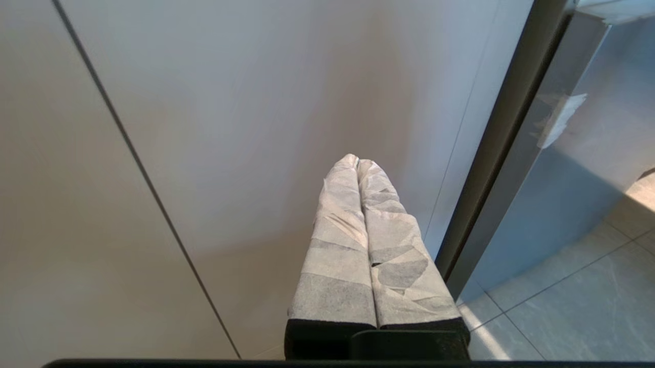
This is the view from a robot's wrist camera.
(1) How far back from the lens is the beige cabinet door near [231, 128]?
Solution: 36.1 cm
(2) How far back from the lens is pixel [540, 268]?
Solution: 105.8 cm
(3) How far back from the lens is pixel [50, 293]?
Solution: 39.2 cm
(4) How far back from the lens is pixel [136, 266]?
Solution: 42.4 cm
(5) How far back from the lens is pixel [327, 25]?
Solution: 33.6 cm
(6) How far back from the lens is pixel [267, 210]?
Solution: 46.8 cm
